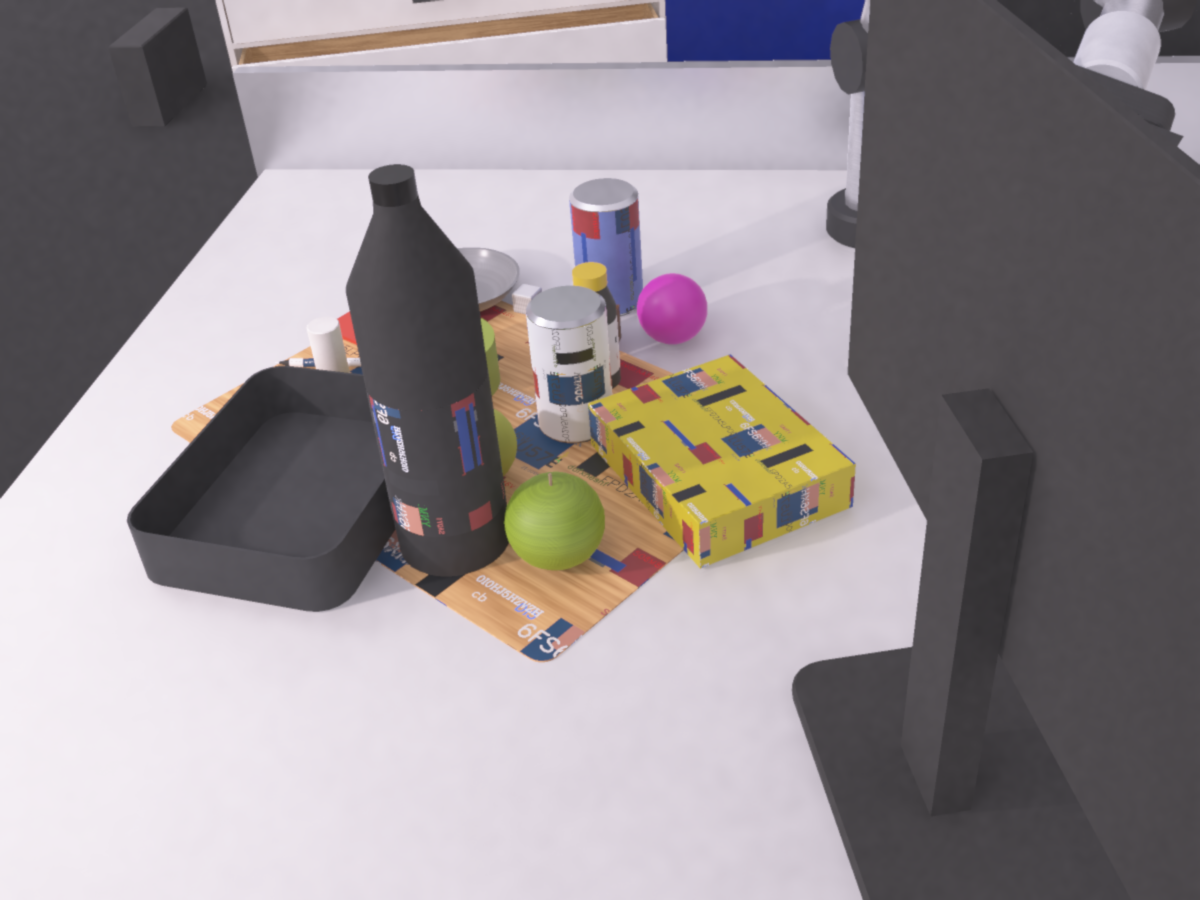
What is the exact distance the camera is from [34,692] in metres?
0.912

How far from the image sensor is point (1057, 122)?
0.540 m

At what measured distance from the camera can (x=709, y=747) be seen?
2.735 feet

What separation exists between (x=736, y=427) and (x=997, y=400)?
1.297ft

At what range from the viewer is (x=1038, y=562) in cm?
62.3

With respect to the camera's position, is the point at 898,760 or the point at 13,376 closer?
the point at 898,760

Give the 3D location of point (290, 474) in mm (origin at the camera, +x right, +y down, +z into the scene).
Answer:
(-263, 21, 1090)

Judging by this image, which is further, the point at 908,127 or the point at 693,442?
the point at 693,442

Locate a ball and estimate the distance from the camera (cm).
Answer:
[672, 308], 117.6 cm

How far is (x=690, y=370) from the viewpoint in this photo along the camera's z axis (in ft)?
3.613

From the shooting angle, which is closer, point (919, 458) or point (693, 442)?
point (919, 458)

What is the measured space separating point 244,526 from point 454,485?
216mm

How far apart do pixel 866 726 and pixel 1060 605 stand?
0.249 metres

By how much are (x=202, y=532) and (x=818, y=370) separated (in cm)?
55.5

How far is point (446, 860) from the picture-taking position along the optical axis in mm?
778

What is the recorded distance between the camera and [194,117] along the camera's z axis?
3.645 metres

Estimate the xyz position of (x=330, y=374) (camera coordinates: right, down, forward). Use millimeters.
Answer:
(-236, -66, 1124)

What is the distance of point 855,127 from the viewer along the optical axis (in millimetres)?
1290

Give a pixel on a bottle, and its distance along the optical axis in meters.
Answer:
(427,383), 0.873 meters
